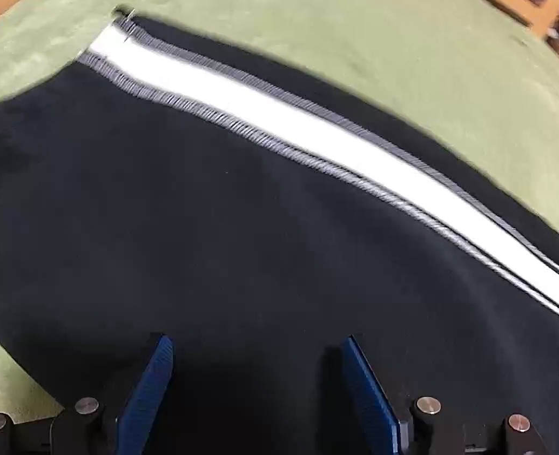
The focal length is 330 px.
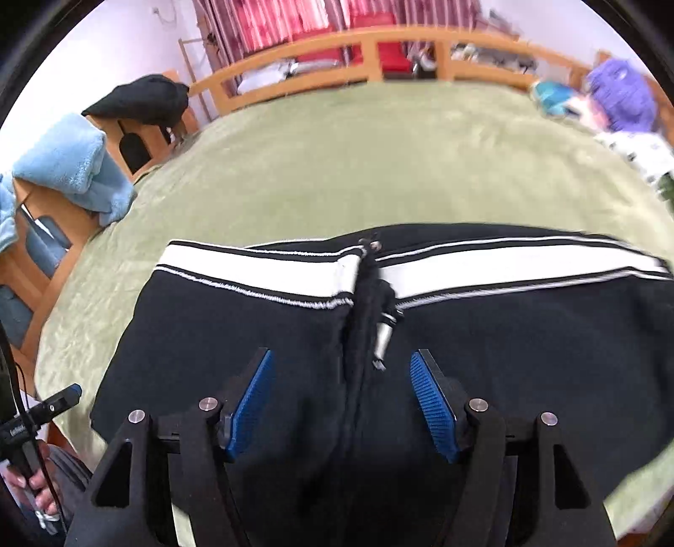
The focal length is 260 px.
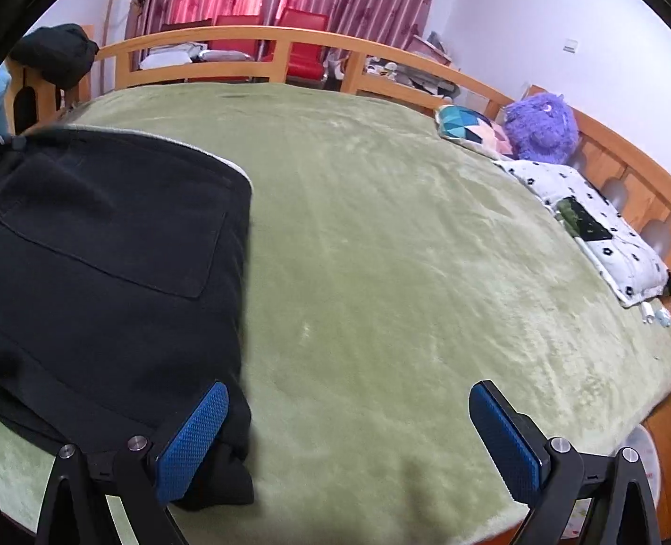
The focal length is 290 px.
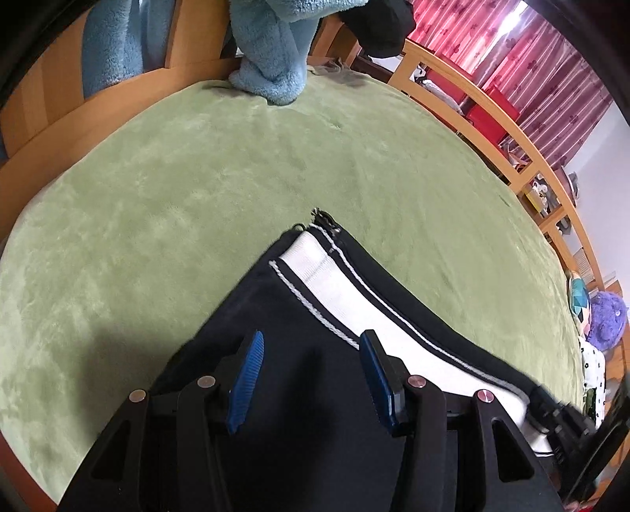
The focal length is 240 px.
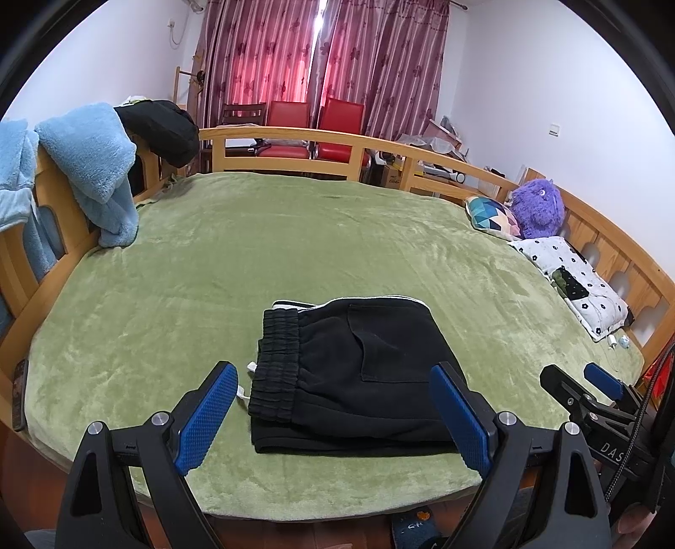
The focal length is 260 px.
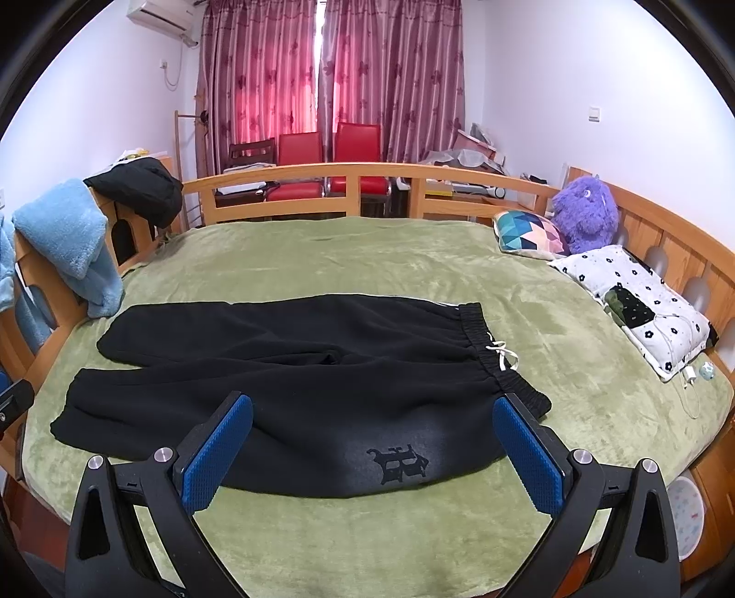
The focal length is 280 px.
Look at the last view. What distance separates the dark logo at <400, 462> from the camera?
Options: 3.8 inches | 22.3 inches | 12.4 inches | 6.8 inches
12.4 inches

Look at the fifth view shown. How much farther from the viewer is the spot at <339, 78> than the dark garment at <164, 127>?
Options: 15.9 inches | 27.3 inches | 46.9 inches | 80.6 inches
46.9 inches

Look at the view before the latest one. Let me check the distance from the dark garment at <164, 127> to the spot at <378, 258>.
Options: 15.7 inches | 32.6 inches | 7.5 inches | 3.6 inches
32.6 inches

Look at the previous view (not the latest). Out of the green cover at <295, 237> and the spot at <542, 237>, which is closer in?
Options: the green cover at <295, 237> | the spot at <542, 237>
the green cover at <295, 237>

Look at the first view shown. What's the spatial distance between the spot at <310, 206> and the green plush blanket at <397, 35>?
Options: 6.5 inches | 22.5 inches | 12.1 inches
12.1 inches

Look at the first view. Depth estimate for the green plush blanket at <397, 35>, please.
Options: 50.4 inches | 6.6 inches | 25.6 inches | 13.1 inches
13.1 inches

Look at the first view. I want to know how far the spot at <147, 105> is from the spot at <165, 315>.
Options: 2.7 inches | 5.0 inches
5.0 inches

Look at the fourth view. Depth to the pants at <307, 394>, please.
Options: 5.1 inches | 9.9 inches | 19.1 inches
5.1 inches

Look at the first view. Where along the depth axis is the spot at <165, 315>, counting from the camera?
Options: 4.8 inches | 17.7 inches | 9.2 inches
4.8 inches

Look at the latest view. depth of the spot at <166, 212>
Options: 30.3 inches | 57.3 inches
30.3 inches

